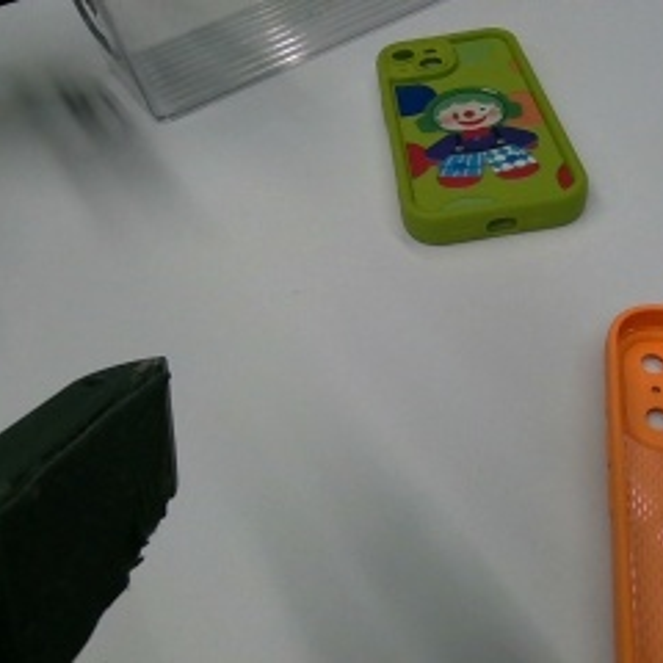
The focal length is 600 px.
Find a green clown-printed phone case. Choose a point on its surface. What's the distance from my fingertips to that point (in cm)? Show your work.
Where the fingertips would meet: at (453, 366), depth ≈ 11.2 cm
Green clown-printed phone case: at (490, 172), depth ≈ 24.9 cm
Ahead = object depth - fingertip depth = 24.9 - 11.2 = 13.7 cm
Right of the fingertips ≈ 2.6 cm
Down from the fingertips ≈ -7.2 cm
Straight-line distance = √(ahead² + right² + down²) = √(13.7² + 2.6² + (-7.2)²) = 15.7 cm
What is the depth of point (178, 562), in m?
0.173
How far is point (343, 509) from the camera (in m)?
0.178
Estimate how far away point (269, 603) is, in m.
0.163
